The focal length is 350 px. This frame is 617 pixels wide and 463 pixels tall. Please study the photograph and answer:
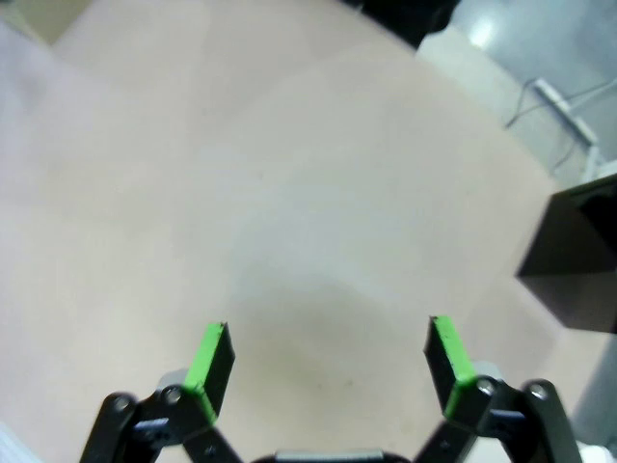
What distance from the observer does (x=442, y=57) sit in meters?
1.293

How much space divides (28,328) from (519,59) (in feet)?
6.561

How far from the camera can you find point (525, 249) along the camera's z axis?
1.063 feet

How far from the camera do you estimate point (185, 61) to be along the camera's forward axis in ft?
0.978

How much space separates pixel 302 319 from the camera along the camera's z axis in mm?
291

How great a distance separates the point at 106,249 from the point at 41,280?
0.082 meters

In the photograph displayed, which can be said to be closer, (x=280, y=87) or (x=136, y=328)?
(x=136, y=328)

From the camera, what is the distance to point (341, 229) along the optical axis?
0.989 ft

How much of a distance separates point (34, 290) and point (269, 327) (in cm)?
23.5

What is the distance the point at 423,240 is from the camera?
12.19 inches

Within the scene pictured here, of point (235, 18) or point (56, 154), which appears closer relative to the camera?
point (56, 154)

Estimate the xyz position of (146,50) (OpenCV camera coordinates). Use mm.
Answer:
(-166, -192, 294)

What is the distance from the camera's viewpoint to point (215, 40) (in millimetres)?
303

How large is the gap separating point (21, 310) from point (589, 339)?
645 mm

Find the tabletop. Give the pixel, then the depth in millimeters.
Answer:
(290, 193), 299 millimeters

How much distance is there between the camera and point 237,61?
304 mm

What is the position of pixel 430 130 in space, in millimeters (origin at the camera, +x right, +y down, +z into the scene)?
(120, -107, 321)
